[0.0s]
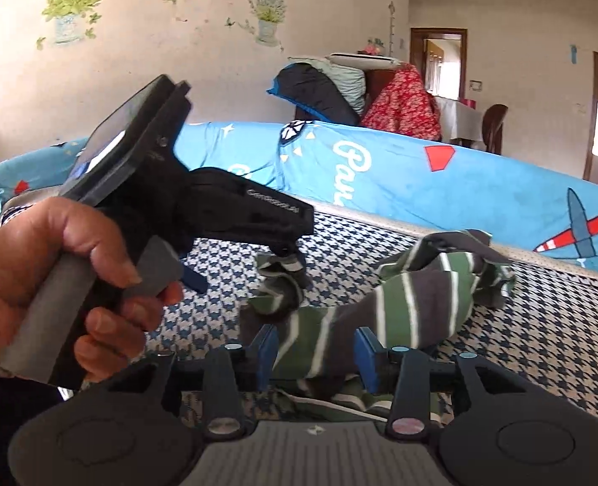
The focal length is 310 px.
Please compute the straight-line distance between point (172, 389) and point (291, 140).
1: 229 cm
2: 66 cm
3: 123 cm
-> 2
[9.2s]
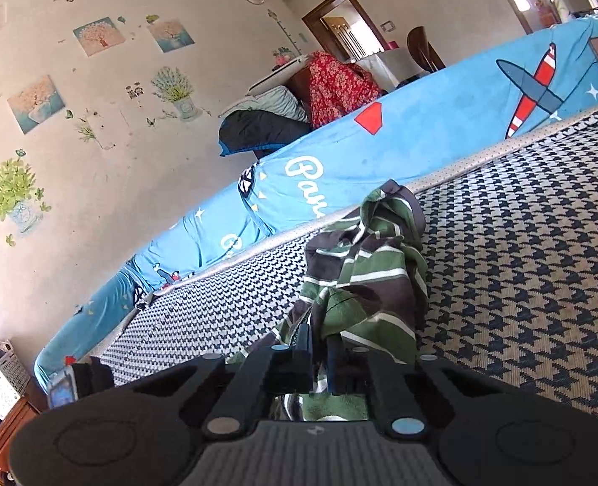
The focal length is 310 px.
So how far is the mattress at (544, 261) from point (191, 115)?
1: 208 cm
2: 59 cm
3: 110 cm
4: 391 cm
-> 1
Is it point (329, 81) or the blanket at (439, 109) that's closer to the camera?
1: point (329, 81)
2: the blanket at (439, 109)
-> 2
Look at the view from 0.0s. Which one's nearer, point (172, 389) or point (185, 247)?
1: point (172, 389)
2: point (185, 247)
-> 1
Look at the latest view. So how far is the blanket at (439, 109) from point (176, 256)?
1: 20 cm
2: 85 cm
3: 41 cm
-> 2
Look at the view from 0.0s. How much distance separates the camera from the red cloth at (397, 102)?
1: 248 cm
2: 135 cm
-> 2
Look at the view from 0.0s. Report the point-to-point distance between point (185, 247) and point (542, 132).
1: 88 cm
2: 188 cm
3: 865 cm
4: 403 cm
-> 4
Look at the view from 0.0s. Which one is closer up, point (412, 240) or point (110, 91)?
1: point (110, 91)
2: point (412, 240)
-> 2
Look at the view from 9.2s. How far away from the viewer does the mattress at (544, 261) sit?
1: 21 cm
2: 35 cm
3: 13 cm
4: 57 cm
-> 1
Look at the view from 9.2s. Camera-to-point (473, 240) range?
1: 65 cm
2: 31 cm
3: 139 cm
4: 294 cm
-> 2
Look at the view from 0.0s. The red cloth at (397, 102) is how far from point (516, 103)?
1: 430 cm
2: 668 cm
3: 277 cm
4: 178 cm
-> 3
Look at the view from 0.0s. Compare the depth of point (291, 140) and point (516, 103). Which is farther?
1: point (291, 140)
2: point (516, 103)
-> 2
